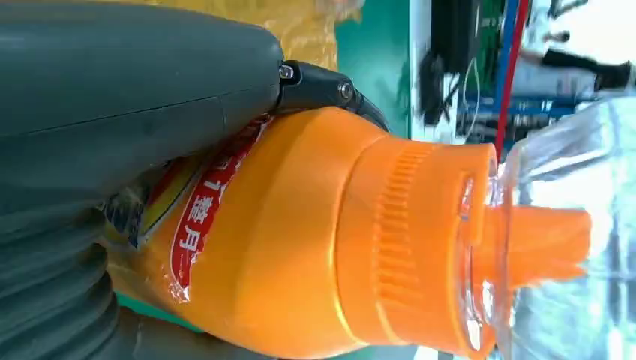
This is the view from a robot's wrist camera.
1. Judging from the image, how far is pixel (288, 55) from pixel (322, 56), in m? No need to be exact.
0.07 metres
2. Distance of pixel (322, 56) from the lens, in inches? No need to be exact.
18 inches
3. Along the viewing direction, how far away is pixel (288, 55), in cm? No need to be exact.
40 centimetres
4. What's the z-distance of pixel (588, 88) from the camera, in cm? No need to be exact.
191 centimetres
